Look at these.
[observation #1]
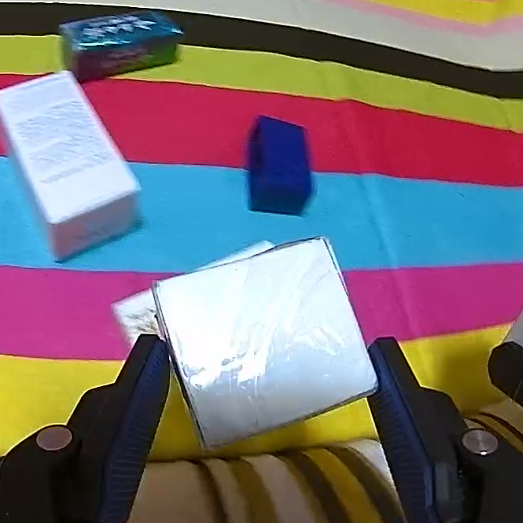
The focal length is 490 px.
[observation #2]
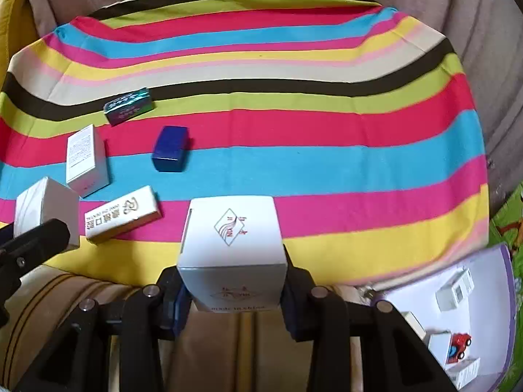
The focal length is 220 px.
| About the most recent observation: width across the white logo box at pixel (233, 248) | 3.9 cm |
